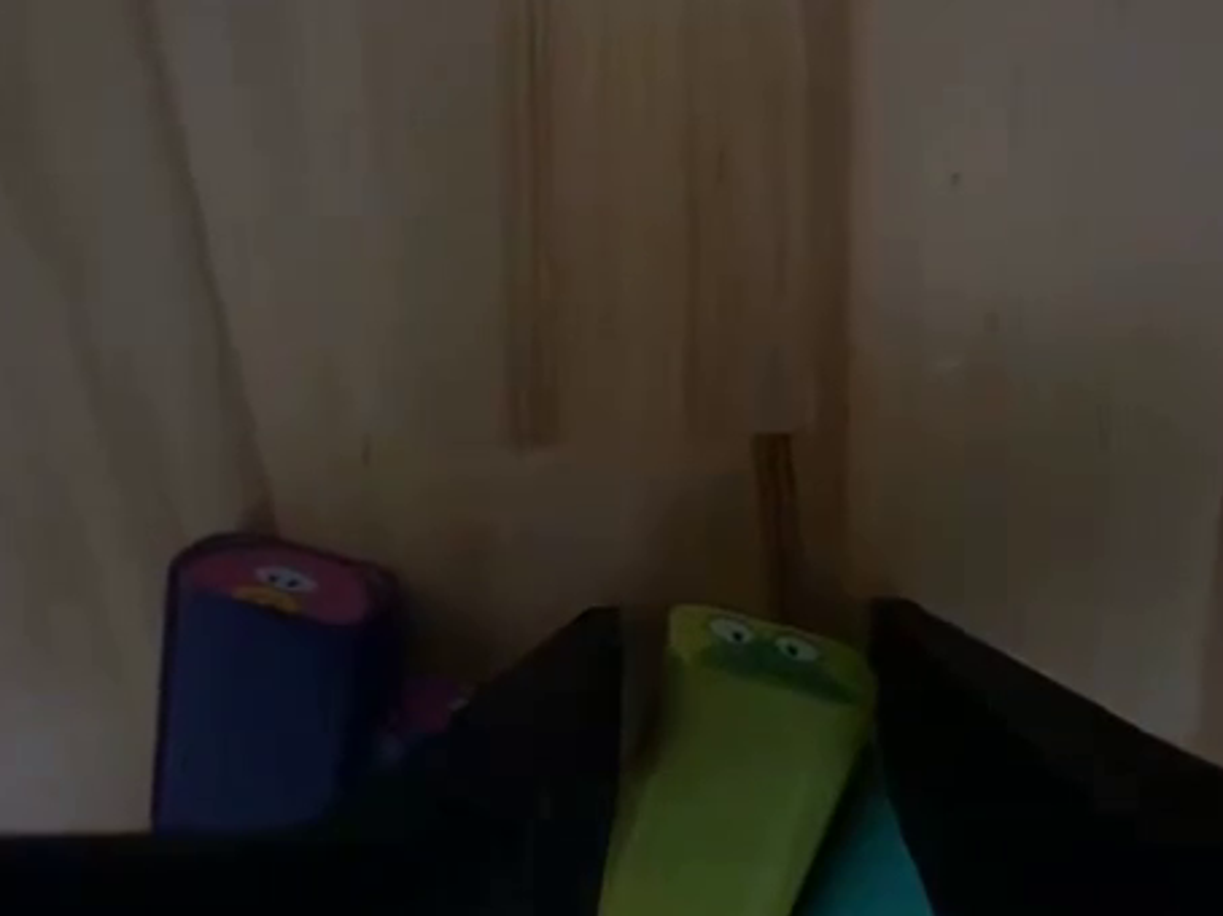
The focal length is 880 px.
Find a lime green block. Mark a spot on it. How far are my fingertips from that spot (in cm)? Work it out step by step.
Where the fingertips would meet: pixel (749, 646), depth ~ 11.0 cm
Lime green block: pixel (731, 793), depth ~ 9.5 cm
Forward = object depth - fingertip depth = 9.5 - 11.0 = -1.5 cm
Right of the fingertips ~ -0.3 cm
Down from the fingertips ~ 1.4 cm
Distance = sqrt(forward**2 + right**2 + down**2) = sqrt((-1.5)**2 + (-0.3)**2 + 1.4**2) = 2.1 cm
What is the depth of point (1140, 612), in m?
0.10
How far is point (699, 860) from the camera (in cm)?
9.7
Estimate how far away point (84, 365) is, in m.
0.10
